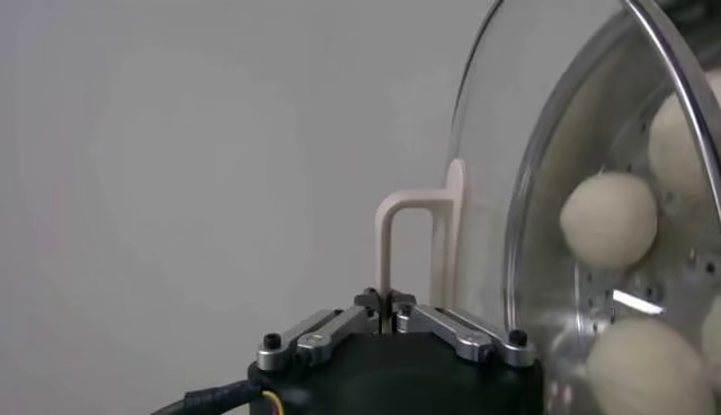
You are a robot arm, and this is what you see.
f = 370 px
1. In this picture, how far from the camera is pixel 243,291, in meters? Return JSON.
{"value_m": 0.599}
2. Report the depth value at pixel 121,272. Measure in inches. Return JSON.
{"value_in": 23.2}
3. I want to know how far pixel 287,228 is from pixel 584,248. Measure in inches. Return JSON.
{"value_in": 16.0}
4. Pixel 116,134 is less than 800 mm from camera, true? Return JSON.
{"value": true}
